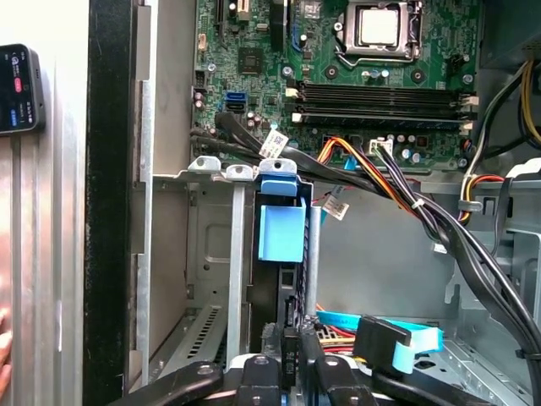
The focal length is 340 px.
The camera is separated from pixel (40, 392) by 33 cm.
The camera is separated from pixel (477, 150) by 28 cm.
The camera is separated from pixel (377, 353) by 11 cm.
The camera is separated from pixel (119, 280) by 14 cm.
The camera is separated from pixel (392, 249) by 32 cm.
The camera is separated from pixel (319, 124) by 29 cm.
